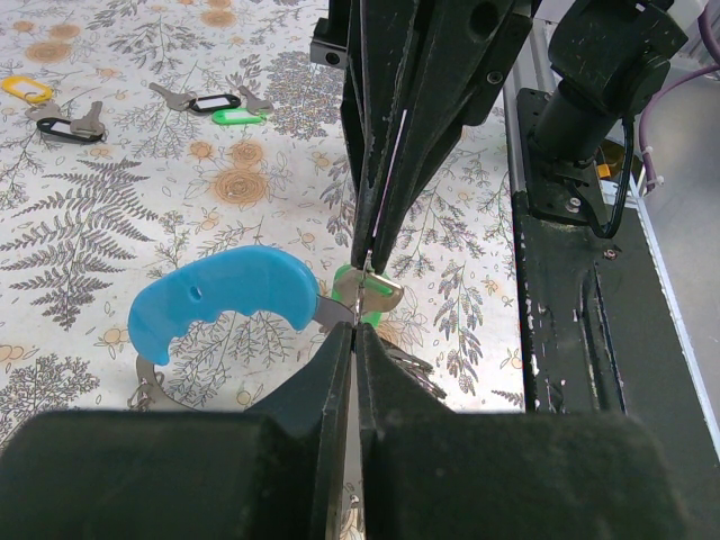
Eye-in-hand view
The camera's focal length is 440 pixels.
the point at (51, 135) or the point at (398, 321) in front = the point at (398, 321)
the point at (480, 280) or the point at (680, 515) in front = the point at (680, 515)
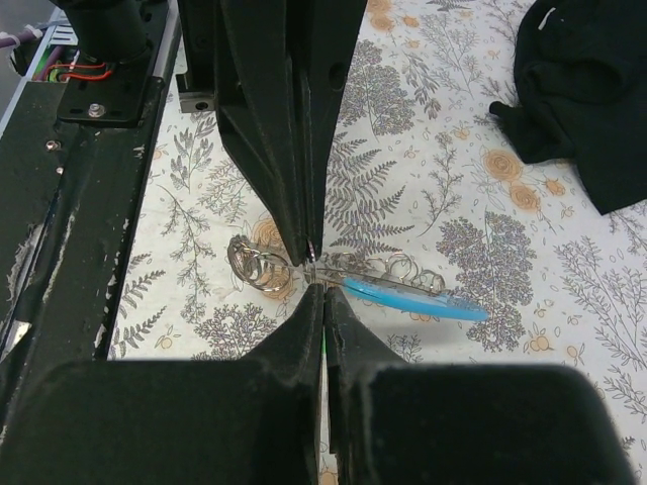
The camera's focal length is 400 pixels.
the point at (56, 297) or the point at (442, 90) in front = the point at (56, 297)
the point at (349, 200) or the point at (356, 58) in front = the point at (349, 200)
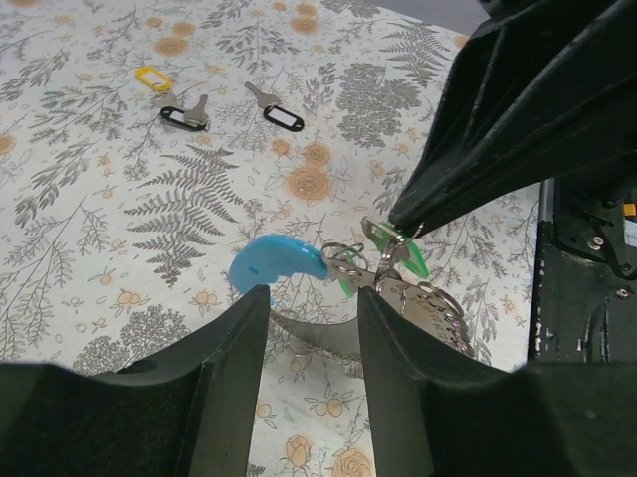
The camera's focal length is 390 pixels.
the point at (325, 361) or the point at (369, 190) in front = the point at (325, 361)
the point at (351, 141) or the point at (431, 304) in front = the point at (431, 304)
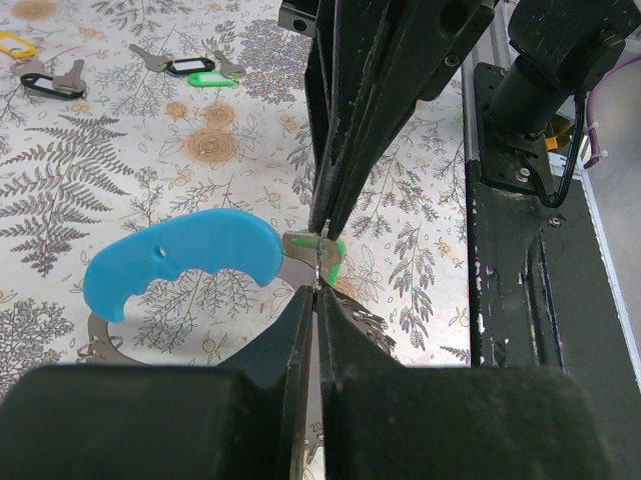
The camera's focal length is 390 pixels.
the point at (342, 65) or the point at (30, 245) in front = the point at (342, 65)
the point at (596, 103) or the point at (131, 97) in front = the point at (131, 97)
